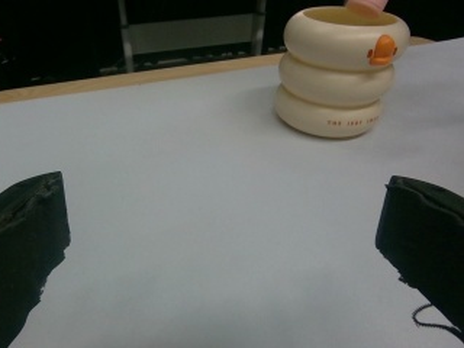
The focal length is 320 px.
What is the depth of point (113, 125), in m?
0.318
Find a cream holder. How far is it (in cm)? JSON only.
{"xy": [345, 47], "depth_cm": 24.3}
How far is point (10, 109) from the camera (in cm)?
34.8
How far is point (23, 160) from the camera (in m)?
0.271
